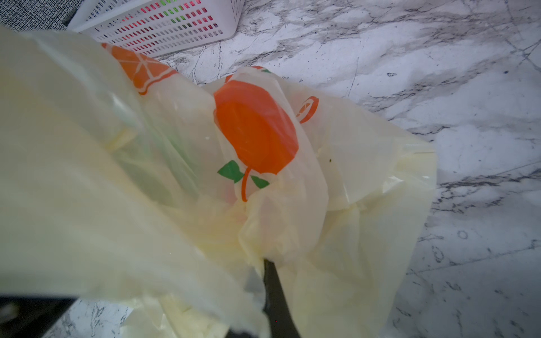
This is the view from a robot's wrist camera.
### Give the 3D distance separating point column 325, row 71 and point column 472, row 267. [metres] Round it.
roughly 0.22 m

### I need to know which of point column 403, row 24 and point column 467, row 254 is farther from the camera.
point column 403, row 24

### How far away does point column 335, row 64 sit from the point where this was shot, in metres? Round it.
roughly 0.24 m

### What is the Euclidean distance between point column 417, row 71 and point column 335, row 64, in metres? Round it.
roughly 0.09 m

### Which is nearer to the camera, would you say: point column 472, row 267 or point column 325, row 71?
point column 472, row 267

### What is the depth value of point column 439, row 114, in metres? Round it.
roughly 0.18 m

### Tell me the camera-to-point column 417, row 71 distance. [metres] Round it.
roughly 0.20 m

